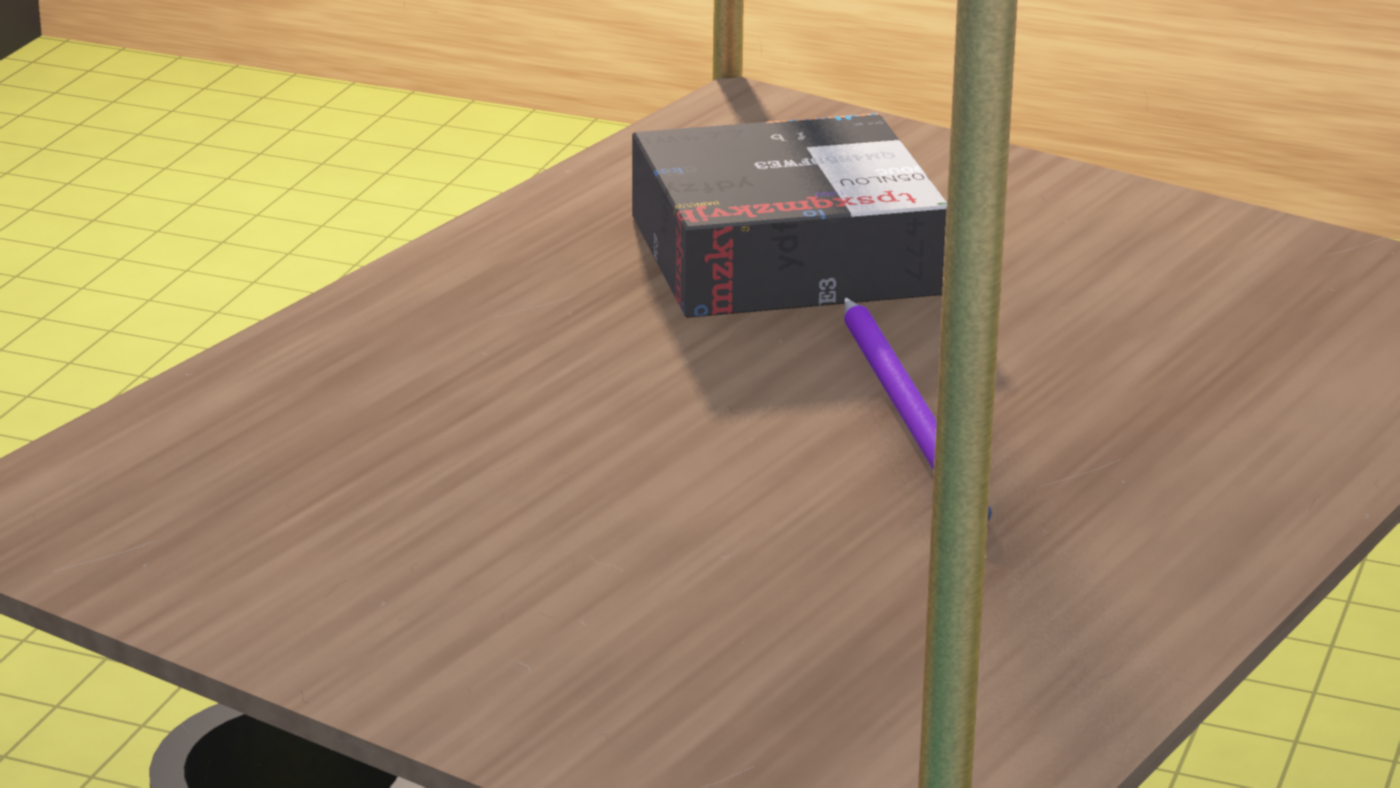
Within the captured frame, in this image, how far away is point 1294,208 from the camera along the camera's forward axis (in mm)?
1641

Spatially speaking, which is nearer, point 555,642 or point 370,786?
point 555,642

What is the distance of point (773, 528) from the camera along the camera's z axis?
778 mm

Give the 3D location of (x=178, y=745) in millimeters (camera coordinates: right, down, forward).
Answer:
(-183, 124, 1104)

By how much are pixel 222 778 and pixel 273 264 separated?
1.655ft

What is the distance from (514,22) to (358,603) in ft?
3.439

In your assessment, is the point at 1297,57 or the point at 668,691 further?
the point at 1297,57

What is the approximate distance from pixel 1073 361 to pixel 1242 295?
69mm

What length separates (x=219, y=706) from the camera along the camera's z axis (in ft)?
3.697

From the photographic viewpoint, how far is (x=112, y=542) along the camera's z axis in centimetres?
76.9

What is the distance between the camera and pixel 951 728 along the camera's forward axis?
0.588 metres

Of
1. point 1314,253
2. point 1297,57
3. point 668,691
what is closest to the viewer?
point 668,691

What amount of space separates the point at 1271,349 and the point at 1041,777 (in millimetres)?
230

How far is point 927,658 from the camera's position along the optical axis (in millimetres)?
585

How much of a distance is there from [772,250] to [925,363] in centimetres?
5.6

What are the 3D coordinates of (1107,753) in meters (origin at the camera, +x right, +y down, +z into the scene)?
(0.090, 0.079, 0.689)

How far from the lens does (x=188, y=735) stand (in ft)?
3.640

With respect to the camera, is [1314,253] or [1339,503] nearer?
[1339,503]

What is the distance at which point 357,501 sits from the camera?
0.788 m

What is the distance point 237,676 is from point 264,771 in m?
0.433

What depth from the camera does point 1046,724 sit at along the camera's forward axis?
699 mm

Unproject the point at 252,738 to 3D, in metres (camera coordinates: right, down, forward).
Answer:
(-0.161, 0.124, 1.129)

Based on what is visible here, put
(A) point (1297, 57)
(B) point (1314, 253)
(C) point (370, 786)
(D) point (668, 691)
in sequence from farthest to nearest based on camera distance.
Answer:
(A) point (1297, 57), (C) point (370, 786), (B) point (1314, 253), (D) point (668, 691)
